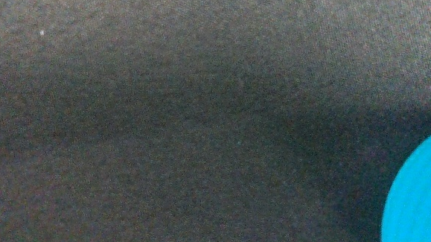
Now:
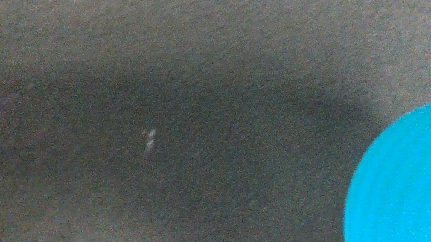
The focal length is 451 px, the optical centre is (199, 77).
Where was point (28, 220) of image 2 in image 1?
out of view
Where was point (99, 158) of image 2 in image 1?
out of view
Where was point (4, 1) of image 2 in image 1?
out of view
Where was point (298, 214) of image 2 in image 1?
out of view
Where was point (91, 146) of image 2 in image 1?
out of view
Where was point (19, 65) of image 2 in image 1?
out of view
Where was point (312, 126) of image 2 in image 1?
out of view
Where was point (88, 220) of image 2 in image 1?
out of view
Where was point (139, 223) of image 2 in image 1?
out of view
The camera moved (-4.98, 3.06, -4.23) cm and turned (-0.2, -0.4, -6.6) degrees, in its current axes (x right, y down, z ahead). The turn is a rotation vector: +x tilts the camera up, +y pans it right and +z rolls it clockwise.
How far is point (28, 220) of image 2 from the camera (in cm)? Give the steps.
Same point in image 1: out of view, so can't triangulate
Depth by eye: about 15.4 cm
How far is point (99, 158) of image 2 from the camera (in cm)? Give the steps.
Same point in image 1: out of view, so can't triangulate
Depth by eye: about 15.4 cm
